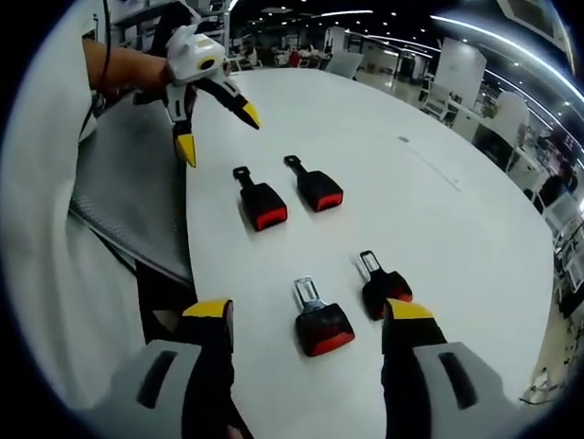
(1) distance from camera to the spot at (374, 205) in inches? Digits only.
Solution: 12.9
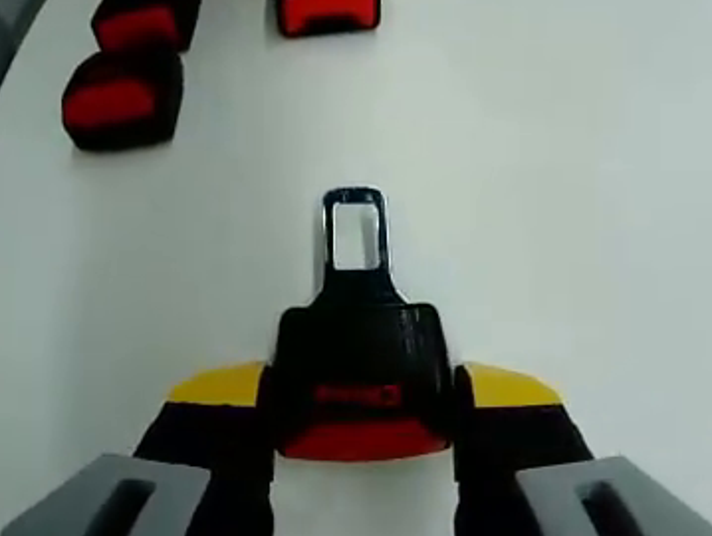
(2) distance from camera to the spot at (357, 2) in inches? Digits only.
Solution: 6.6
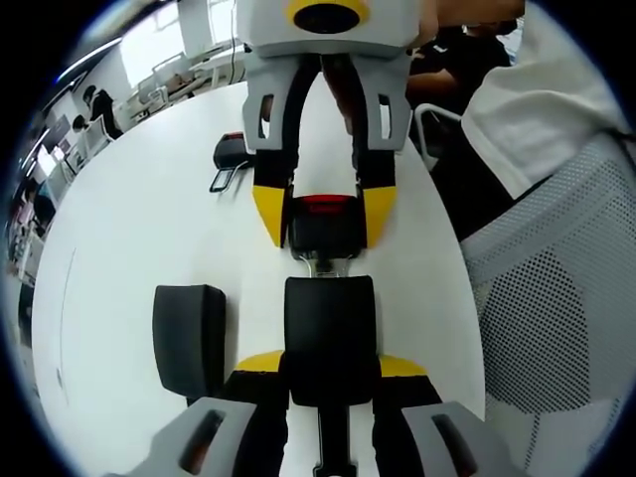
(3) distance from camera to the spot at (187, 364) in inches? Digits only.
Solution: 3.7
